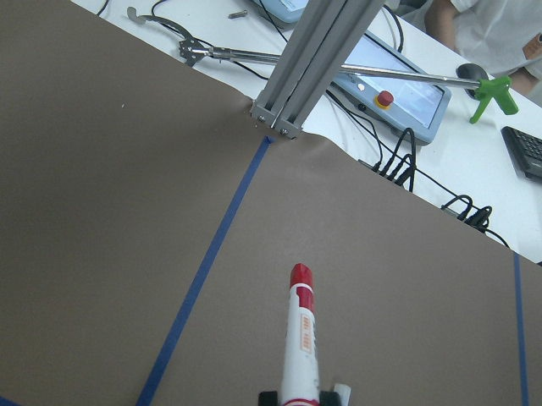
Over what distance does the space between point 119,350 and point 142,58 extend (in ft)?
1.131

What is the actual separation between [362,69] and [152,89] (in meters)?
0.435

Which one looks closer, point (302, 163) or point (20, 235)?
point (20, 235)

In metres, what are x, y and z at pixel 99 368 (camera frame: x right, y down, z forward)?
(-0.135, 0.129, 0.308)

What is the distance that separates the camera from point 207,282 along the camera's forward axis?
0.378 meters

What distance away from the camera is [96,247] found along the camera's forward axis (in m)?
0.354

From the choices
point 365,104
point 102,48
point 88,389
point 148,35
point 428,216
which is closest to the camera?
point 88,389

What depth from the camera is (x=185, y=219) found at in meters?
0.402

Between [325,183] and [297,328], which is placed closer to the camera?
[297,328]

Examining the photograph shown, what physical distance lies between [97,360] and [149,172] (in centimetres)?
18.8

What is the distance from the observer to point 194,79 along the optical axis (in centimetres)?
50.2

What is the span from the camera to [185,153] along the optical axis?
0.442 m

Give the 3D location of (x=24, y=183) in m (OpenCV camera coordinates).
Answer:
(-0.225, -0.020, 0.358)

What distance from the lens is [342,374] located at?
383 millimetres

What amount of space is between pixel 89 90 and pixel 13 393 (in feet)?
0.998

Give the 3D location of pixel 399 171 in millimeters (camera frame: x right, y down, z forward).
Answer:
(222, -58, 680)

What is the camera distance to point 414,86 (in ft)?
2.743

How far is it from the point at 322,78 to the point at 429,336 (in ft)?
1.032

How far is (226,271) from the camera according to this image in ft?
1.283

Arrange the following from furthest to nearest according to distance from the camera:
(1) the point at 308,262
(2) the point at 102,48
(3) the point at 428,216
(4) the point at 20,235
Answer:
(3) the point at 428,216 > (2) the point at 102,48 > (1) the point at 308,262 > (4) the point at 20,235

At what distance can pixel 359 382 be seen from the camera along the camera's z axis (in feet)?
1.265

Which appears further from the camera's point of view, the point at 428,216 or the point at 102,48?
the point at 428,216

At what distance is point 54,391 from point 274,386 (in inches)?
6.98
